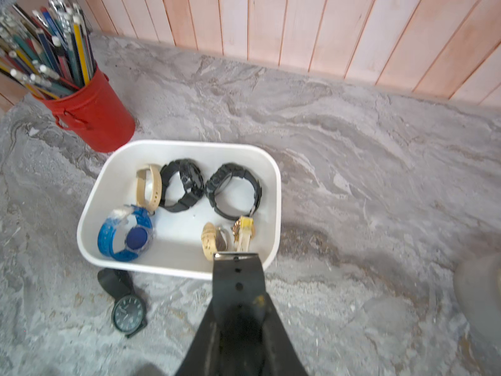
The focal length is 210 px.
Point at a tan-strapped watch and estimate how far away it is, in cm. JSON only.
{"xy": [151, 204], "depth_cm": 29.6}
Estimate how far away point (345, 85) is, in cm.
43.8
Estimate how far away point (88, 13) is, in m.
0.556
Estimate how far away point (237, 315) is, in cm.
7.9
